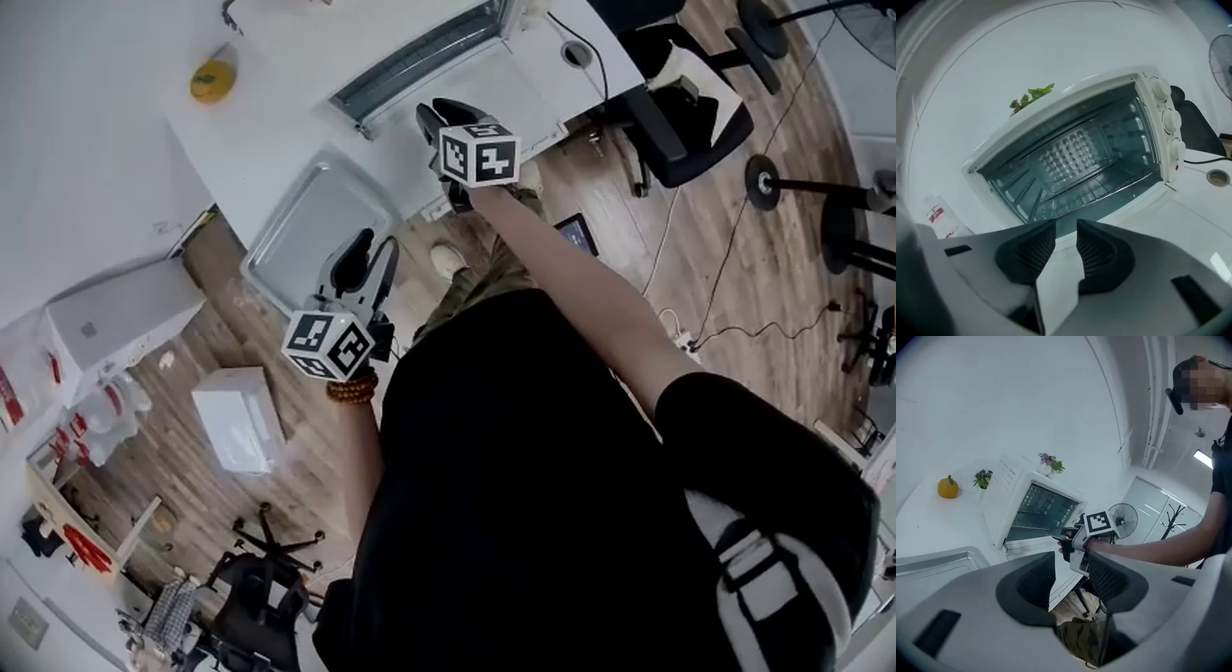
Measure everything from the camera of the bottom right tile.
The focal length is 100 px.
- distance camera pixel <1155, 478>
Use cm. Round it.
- 205cm
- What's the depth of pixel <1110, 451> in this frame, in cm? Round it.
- 127cm
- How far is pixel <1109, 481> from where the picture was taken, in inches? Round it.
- 70in
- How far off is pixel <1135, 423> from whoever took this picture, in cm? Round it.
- 140cm
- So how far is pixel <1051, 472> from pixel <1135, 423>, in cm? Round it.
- 235cm
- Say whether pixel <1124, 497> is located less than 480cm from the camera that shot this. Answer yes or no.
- yes
